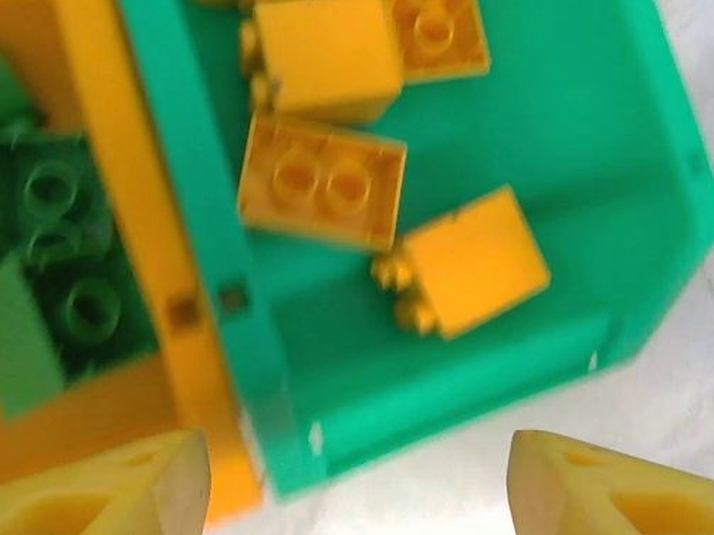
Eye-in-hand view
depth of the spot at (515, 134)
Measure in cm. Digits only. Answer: 18.7
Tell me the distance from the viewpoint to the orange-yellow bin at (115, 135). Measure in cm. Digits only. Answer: 10.5
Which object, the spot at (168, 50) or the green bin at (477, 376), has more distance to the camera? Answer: green bin at (477, 376)
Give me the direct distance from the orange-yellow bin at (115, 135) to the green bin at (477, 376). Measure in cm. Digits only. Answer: 10.8
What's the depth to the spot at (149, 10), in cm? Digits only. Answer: 10.5
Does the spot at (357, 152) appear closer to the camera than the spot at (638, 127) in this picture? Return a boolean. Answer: false
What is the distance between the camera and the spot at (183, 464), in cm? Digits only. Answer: 8.1
